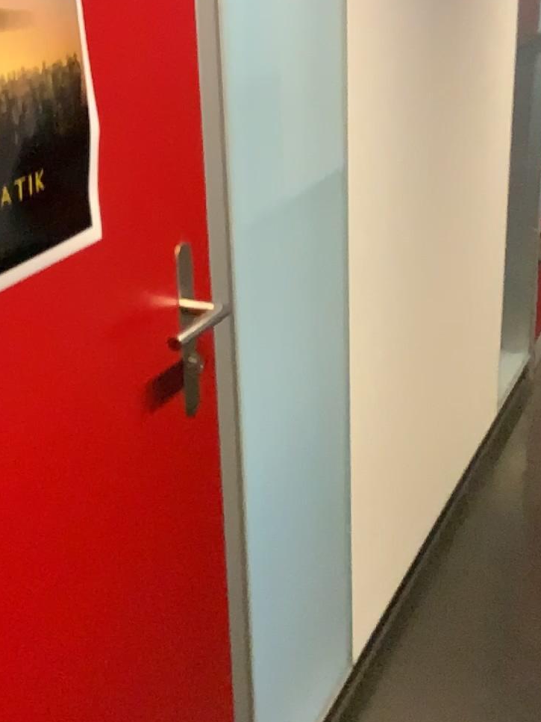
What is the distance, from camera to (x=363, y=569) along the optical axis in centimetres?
244

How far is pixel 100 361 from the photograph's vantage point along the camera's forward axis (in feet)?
4.39

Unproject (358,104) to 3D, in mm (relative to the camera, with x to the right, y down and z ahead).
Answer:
(154, -451, 2089)

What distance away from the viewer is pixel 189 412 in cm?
159

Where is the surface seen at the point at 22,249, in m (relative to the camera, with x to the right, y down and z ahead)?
(-0.24, -0.11, 1.15)

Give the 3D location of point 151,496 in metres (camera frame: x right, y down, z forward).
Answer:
(-0.15, 0.17, 1.51)

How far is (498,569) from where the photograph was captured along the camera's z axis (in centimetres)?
286

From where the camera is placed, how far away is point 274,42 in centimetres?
173

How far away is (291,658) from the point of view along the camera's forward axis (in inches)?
83.2

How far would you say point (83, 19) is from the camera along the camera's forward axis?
1190 millimetres

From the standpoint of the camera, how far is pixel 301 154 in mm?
1893

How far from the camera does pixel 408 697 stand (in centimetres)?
242
